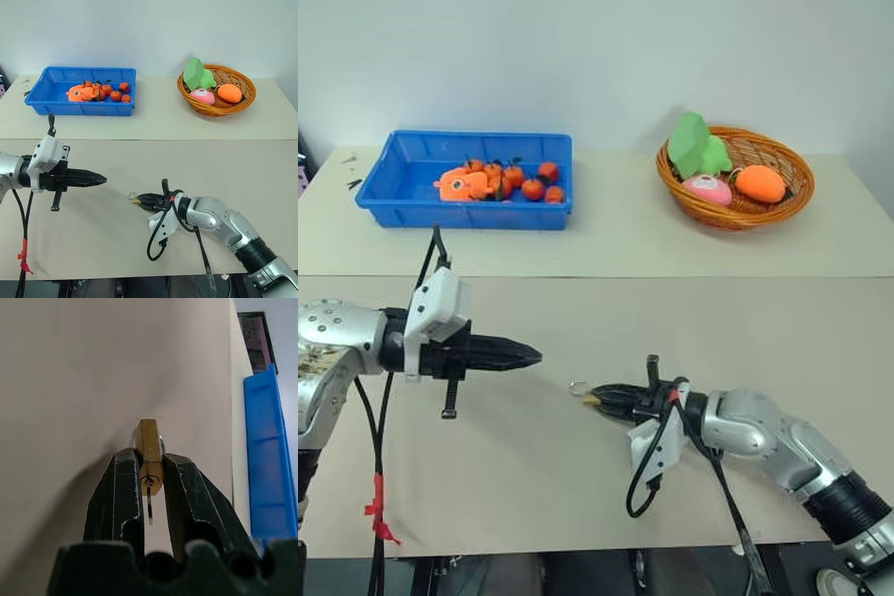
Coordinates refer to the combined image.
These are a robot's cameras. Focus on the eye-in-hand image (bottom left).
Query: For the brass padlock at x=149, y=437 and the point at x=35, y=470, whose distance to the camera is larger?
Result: It's the brass padlock at x=149, y=437.
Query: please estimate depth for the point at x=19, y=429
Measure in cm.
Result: 7.7 centimeters.
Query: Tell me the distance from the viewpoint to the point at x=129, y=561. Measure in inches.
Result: The point at x=129, y=561 sits about 2.1 inches away.
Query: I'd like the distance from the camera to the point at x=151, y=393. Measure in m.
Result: 0.166 meters or so.
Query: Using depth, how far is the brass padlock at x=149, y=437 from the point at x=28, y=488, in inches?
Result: They're about 2.1 inches apart.
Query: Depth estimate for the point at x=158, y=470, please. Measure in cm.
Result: The depth is 10.1 centimeters.
